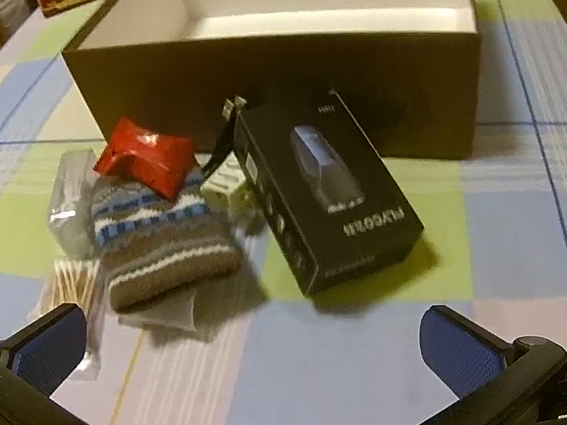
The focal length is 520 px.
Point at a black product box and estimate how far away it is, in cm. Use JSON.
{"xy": [327, 191], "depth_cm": 32.1}
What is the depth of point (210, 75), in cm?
40.0
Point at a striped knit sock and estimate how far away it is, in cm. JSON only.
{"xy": [164, 240], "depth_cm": 33.9}
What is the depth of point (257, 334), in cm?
33.3
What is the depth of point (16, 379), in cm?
7.4
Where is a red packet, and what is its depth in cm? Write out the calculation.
Location: (146, 157)
Edges: (139, 182), (157, 133)
Size in the image = √((157 − 139)² + (182 − 133)²) = 52 px
Actual size ≈ 4.0 cm
Depth = focal length × actual size / size in the image = 520 × 4.0 / 52 = 40.0 cm
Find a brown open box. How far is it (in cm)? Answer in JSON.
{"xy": [288, 80], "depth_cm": 38.4}
